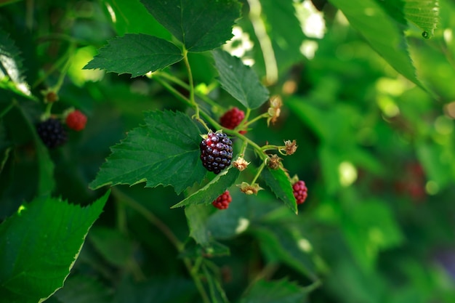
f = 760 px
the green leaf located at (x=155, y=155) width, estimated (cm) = 4.6
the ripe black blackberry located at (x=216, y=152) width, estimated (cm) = 1.6
